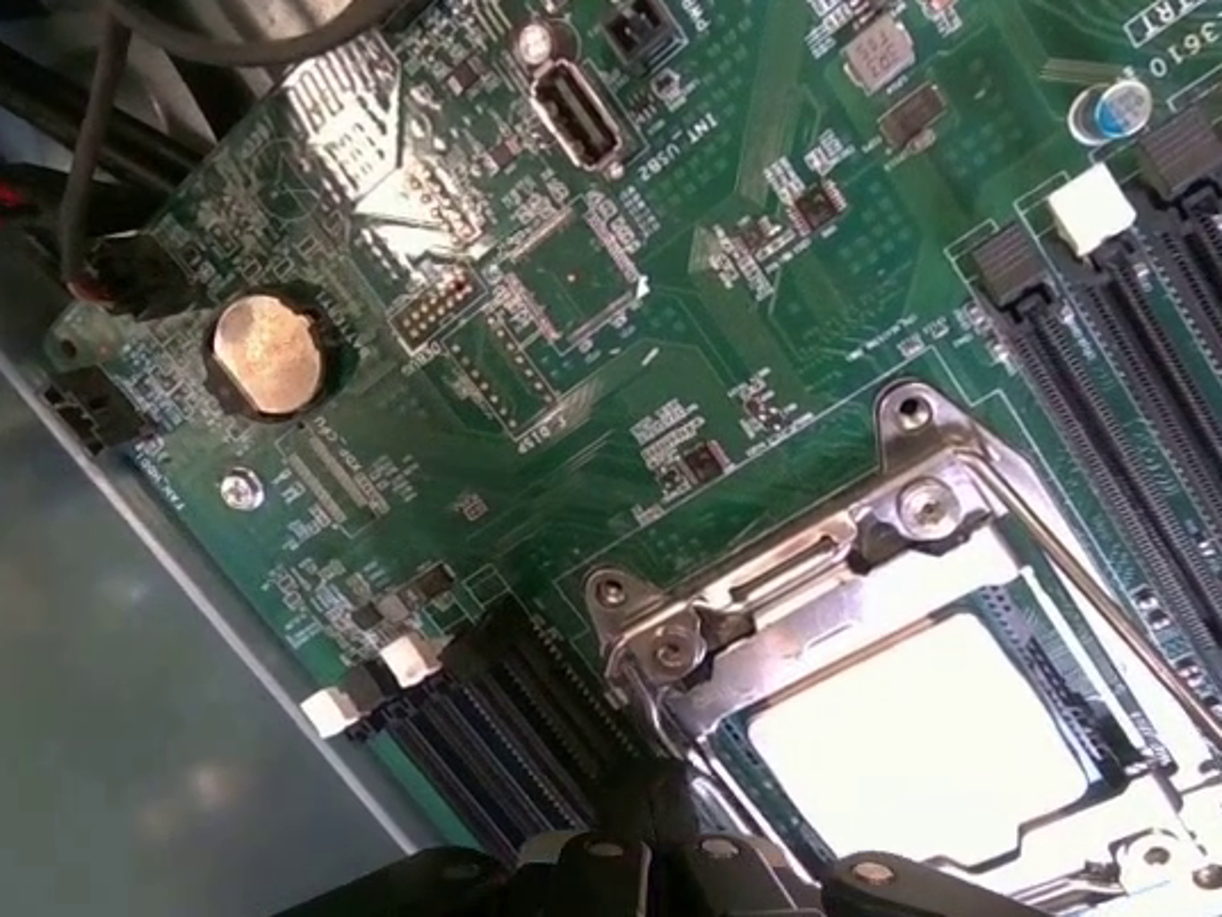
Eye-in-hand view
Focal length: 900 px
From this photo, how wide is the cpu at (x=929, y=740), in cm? roughly 4 cm
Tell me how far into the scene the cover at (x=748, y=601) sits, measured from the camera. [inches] roughly 6 in
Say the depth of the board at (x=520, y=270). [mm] roughly 138 mm
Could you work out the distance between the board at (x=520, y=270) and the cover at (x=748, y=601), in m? roughly 0.06 m
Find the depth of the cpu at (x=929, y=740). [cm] roughly 14 cm
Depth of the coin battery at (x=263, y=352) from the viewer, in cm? roughly 15 cm
